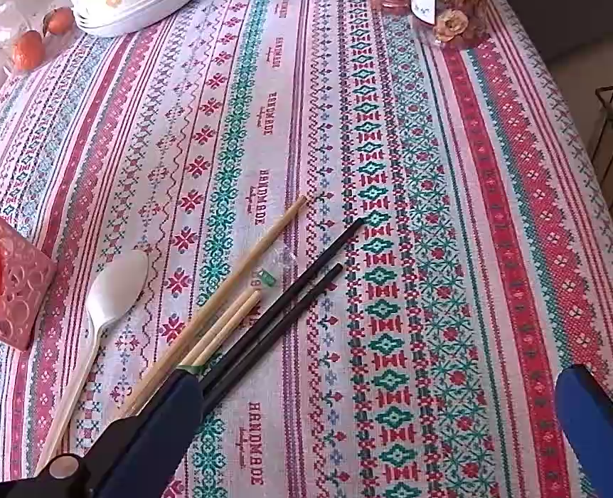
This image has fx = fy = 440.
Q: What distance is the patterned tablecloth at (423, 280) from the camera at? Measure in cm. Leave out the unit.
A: 21.6
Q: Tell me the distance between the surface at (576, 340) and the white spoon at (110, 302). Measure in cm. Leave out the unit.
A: 24.9
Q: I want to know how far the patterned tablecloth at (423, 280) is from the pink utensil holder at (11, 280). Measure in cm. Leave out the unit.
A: 25.5
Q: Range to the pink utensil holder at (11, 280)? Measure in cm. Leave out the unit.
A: 23.8
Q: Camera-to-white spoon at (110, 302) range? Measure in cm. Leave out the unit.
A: 23.6
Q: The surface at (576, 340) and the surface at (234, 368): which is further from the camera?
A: surface at (234, 368)
